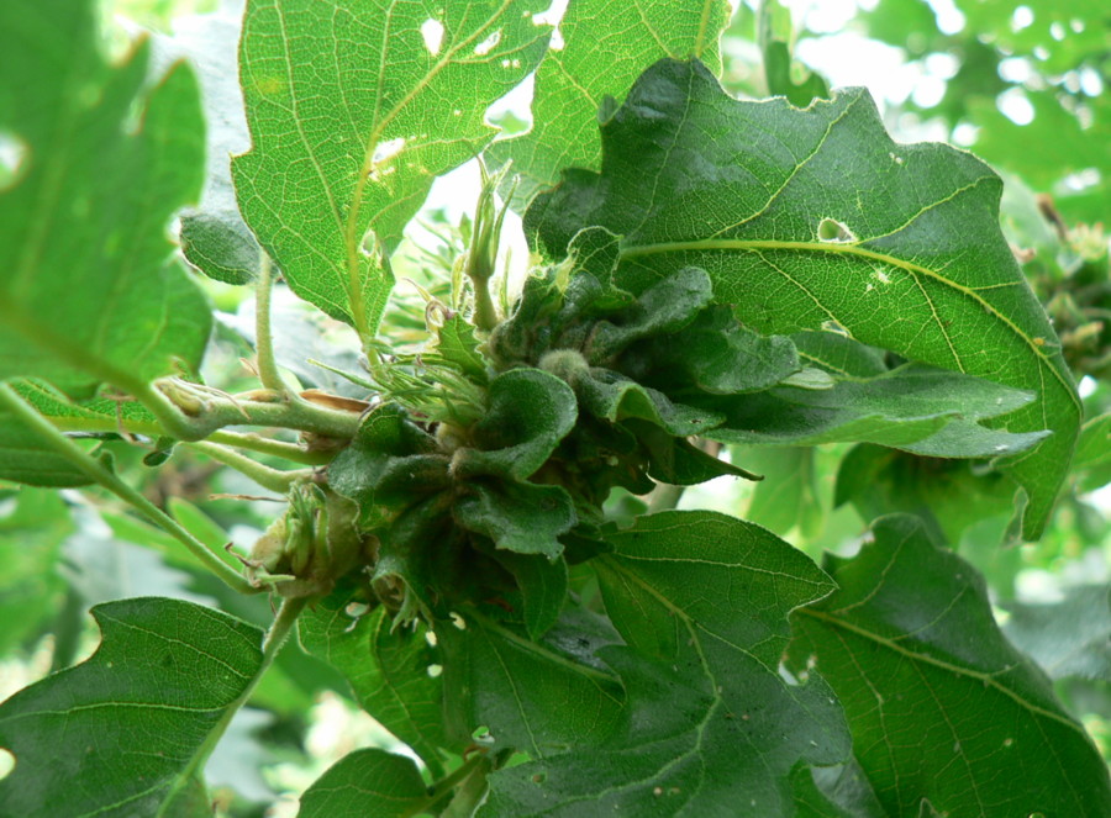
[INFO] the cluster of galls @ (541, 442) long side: 0.06 m
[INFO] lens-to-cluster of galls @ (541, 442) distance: 0.20 m
